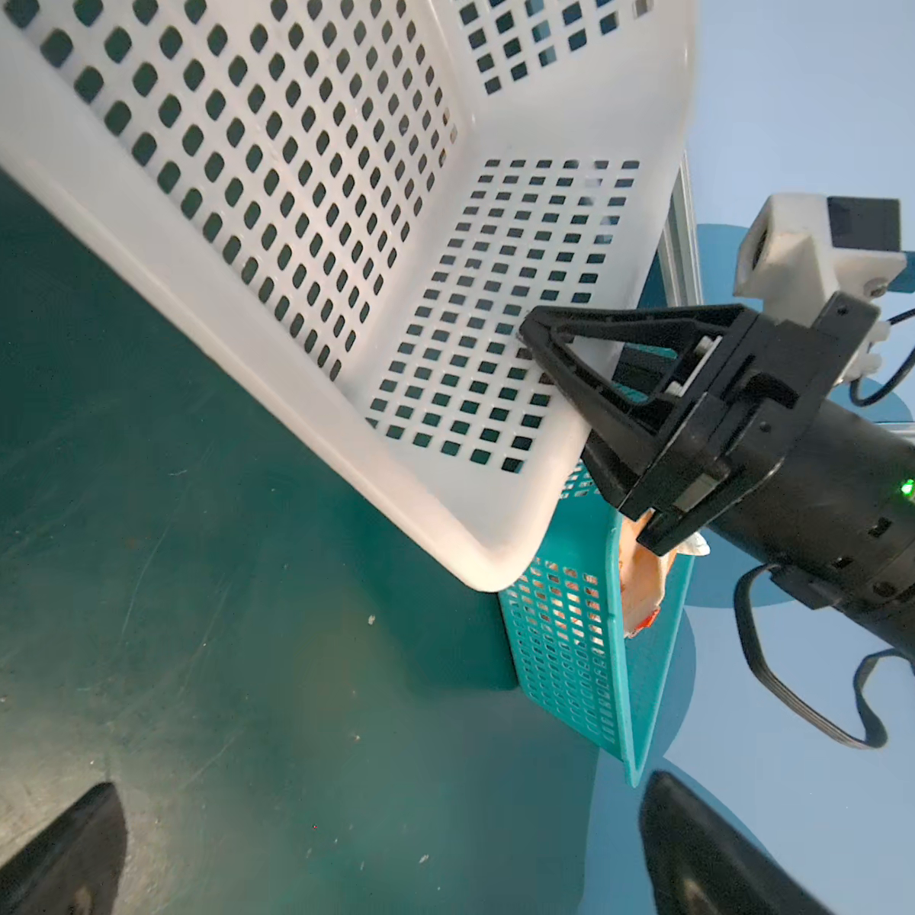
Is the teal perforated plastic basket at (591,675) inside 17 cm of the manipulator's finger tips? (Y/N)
N.
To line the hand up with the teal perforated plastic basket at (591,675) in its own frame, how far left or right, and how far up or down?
15.0 cm right, 19.4 cm down.
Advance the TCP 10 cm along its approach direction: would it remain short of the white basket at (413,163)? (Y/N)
Y.
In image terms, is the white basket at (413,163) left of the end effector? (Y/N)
N.
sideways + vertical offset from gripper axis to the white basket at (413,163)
1.9 cm right, 10.4 cm up.
